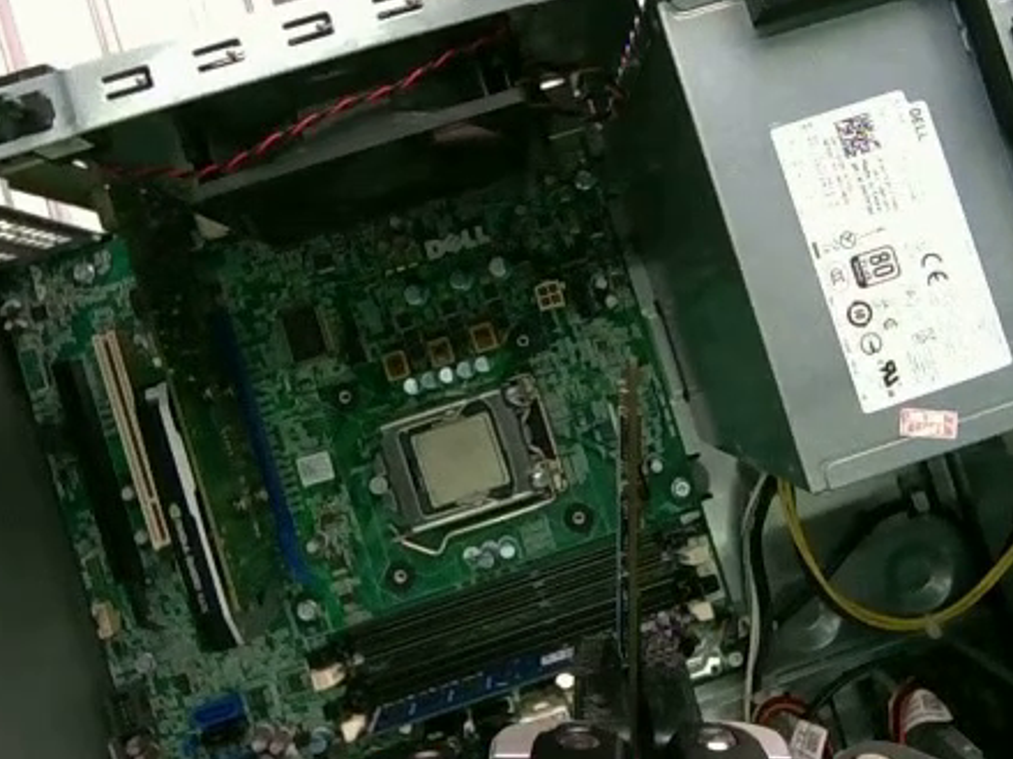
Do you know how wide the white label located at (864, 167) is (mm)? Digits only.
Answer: 42
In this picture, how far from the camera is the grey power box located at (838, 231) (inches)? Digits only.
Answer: 9.3
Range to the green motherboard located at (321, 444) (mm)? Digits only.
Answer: 365
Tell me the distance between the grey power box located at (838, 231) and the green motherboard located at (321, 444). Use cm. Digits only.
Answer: 22.5
